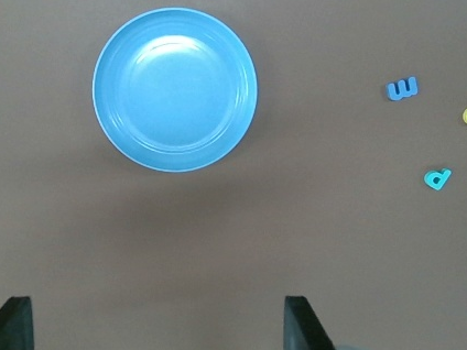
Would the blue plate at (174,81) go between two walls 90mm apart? Nope
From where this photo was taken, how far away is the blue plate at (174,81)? Estimated at 0.529m.
